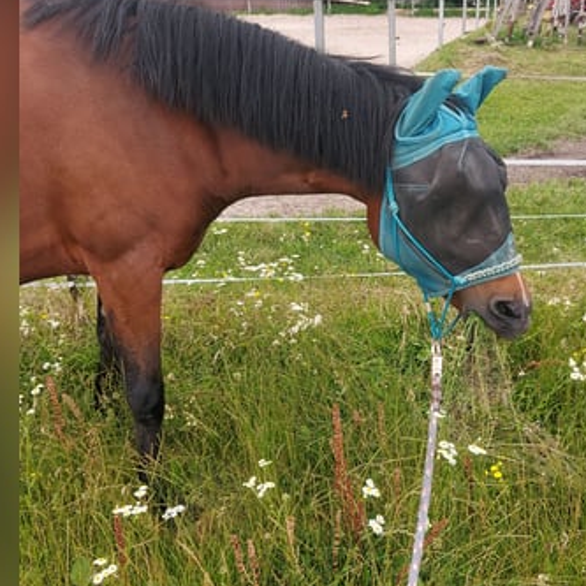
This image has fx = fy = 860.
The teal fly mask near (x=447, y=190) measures 0.29 meters across.
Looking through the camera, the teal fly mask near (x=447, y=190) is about 2.08 meters away.
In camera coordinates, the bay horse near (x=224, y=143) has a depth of 2.21 meters.
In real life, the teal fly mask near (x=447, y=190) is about 0.63 meters long.
